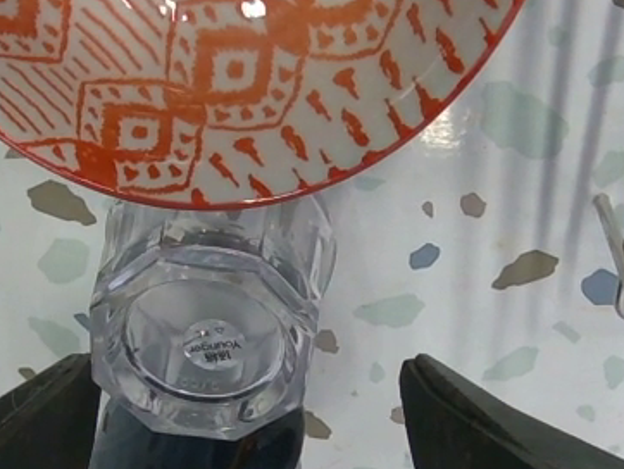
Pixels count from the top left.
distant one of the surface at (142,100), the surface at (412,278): the surface at (412,278)
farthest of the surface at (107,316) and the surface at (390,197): the surface at (390,197)
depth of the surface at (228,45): 157 millimeters
